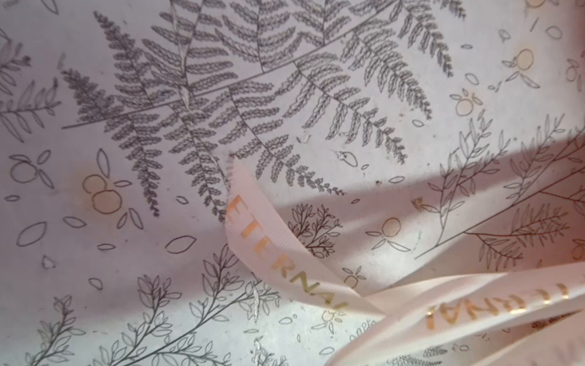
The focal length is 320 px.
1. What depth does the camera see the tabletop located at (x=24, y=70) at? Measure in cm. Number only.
10.8
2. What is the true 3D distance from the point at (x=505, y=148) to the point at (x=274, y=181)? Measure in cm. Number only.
10.3
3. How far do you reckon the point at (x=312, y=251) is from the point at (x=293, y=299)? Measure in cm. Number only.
2.0
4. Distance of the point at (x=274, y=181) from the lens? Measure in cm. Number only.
12.3
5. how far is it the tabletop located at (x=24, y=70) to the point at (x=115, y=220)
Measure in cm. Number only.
4.9
